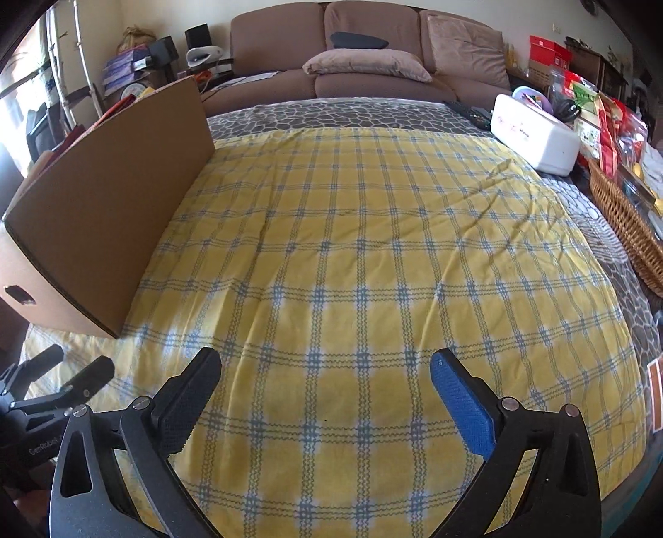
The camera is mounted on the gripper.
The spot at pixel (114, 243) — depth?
6.3 inches
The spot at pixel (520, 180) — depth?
10.3 inches
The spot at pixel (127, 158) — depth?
6.4 inches
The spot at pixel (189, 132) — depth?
10.6 inches
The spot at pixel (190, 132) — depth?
10.7 inches
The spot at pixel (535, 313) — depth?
5.8 inches
